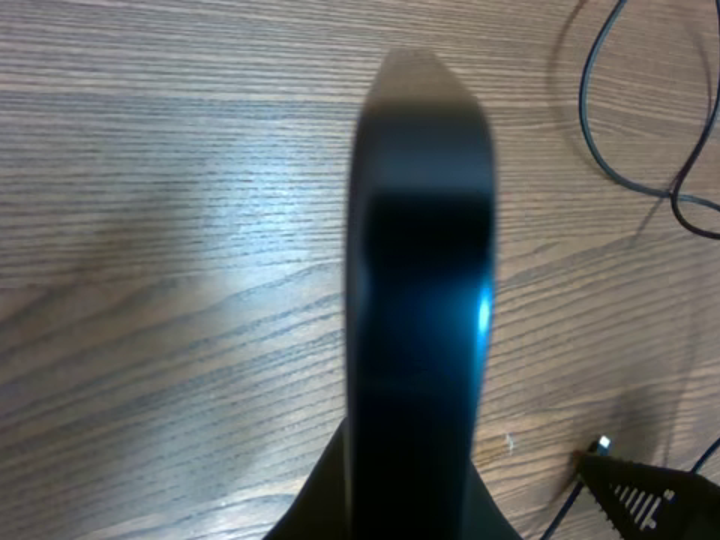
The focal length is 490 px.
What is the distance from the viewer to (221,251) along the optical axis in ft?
0.855

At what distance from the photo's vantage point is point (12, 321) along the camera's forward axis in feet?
0.744

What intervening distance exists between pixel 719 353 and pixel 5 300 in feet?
1.735

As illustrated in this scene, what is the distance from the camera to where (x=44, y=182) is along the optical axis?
0.230 metres

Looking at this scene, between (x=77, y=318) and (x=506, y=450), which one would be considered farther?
(x=506, y=450)

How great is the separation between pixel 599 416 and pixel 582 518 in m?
0.078

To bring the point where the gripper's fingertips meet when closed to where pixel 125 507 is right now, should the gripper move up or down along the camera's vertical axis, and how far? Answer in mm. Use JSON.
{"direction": "down", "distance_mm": 84}

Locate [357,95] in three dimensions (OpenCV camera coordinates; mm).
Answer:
(-1, -104, 289)

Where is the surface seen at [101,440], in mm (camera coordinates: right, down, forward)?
(-125, 83, 241)

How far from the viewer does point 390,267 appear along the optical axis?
4.7cm

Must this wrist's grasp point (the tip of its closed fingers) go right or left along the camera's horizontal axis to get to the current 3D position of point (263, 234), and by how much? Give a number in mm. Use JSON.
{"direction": "left", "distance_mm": 56}

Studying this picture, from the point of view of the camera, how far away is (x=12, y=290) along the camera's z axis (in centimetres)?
22.7

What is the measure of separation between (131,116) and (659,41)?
403mm

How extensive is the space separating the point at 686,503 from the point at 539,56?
306mm

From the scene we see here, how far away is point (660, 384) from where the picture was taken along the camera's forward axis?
1.295 feet

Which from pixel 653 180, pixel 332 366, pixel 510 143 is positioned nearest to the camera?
pixel 332 366

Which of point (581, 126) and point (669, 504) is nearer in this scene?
point (669, 504)

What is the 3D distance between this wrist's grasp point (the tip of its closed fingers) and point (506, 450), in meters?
0.275

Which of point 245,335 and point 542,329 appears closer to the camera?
point 245,335

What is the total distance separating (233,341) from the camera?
26.4cm

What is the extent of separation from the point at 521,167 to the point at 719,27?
9.86 inches

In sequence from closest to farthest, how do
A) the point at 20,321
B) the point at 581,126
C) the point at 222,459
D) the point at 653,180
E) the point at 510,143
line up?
the point at 20,321 < the point at 222,459 < the point at 510,143 < the point at 581,126 < the point at 653,180

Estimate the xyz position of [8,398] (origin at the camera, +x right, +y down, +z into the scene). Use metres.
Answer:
(-0.159, 0.058, 0.227)

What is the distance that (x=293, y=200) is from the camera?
27.5cm

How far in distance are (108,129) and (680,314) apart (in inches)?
17.34

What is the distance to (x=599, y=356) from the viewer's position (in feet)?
1.201

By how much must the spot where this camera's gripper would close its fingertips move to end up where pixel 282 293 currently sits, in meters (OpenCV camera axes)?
(-0.046, -0.021, 0.178)
